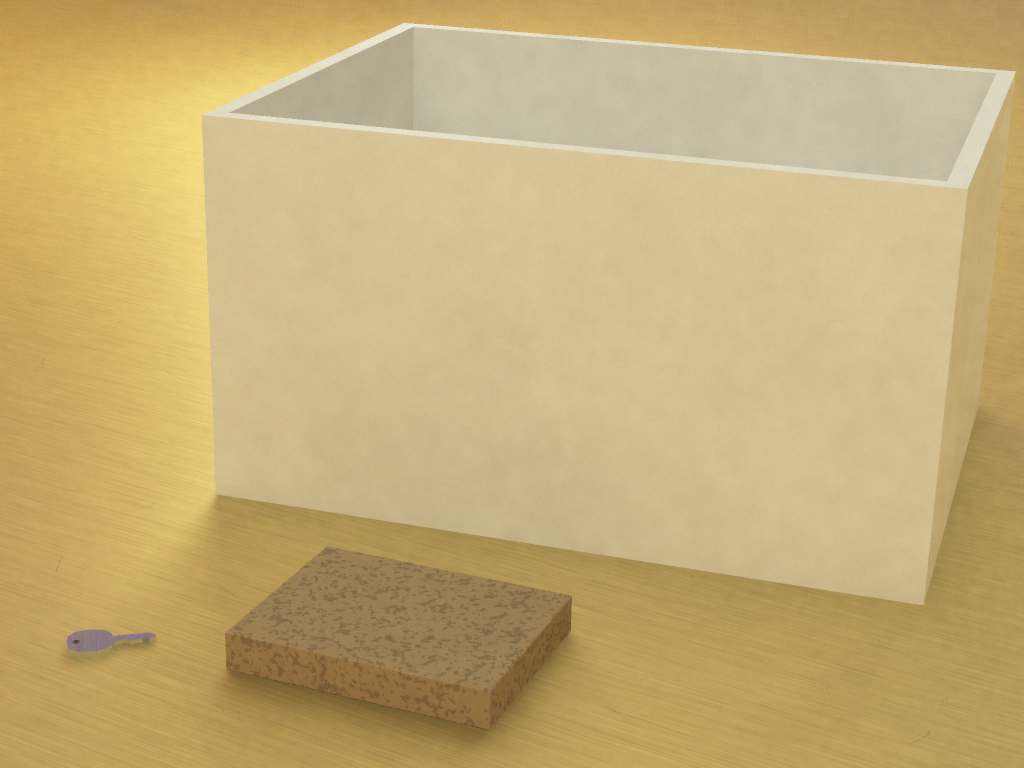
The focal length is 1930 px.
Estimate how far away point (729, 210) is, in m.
0.954
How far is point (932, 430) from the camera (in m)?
0.959
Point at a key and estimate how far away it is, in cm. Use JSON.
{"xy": [101, 642], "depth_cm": 93.1}
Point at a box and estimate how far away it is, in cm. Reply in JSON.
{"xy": [402, 636], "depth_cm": 90.6}
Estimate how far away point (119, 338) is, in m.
1.350
